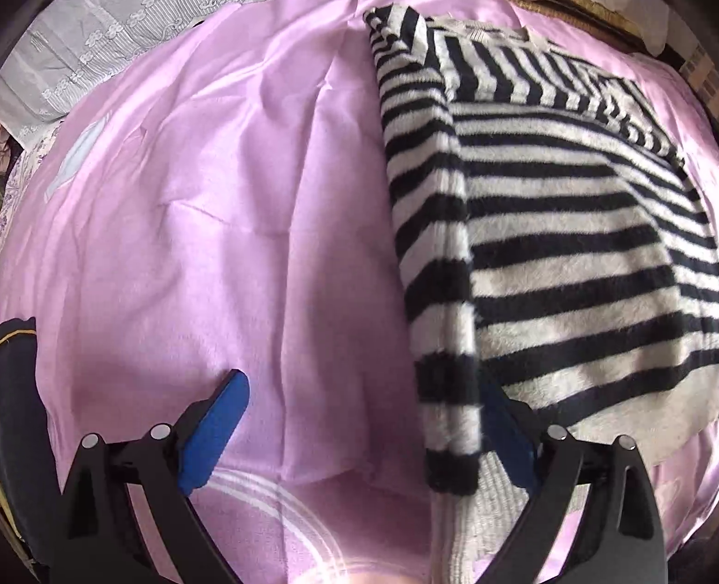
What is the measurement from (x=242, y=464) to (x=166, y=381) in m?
0.06

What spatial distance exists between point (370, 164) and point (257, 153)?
0.09 meters

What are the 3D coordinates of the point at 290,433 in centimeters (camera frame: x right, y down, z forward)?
(-3.3, 6.8, 12.2)

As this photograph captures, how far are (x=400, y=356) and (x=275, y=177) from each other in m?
0.14

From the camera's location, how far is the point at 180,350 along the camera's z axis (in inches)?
5.09

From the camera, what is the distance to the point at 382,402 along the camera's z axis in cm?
12.4

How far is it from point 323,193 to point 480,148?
0.358 feet

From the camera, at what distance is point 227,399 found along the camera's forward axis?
96mm

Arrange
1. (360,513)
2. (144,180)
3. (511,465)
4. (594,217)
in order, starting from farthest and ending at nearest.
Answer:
(144,180) > (594,217) > (360,513) > (511,465)

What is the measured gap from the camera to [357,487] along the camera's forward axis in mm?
113

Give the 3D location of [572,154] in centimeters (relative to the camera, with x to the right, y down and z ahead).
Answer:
(16.6, -10.9, 15.6)

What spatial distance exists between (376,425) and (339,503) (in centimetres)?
4.6

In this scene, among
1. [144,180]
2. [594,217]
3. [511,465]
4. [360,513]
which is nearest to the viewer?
[511,465]

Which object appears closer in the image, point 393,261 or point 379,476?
point 379,476

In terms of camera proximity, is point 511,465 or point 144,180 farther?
point 144,180

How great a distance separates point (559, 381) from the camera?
0.11 metres

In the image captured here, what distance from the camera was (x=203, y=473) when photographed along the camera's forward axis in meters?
0.07

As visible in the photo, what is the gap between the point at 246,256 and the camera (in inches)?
6.10

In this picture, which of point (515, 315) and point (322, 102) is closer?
point (515, 315)

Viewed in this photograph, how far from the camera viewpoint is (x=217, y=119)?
0.19m

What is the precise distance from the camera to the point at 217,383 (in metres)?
0.13

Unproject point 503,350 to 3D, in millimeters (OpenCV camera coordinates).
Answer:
(67, 27, 120)

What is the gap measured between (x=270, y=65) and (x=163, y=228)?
21.4 cm
